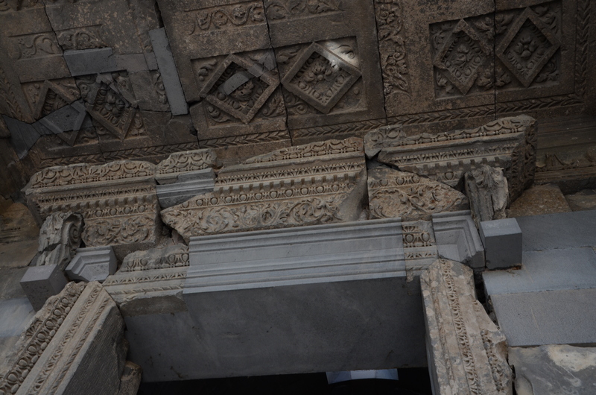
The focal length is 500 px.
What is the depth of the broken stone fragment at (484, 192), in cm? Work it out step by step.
Edge pixels: (478, 167), (478, 227)
Physical size ≈ 34.7 cm
Size in pixels = 227 - 167 = 60 px
Depth = focal length × physical size / size in pixels = 500 × 34.7 / 60 = 289.2 cm
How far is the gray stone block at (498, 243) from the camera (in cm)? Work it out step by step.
Edge pixels: (500, 219), (500, 269)
Physical size ≈ 26.7 cm
Size in pixels = 269 - 219 = 50 px
Depth = focal length × physical size / size in pixels = 500 × 26.7 / 50 = 267.0 cm
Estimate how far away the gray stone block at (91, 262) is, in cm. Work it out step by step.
Edge pixels: (65, 267), (117, 267)
Physical size ≈ 33.9 cm
Size in pixels = 117 - 65 = 52 px
Depth = focal length × physical size / size in pixels = 500 × 33.9 / 52 = 326.0 cm
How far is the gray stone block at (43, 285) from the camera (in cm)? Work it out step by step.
Edge pixels: (26, 295), (59, 267)
Physical size ≈ 27.1 cm
Size in pixels = √((59 - 26)² + (295 - 267)²) = 43 px
Depth = focal length × physical size / size in pixels = 500 × 27.1 / 43 = 315.1 cm
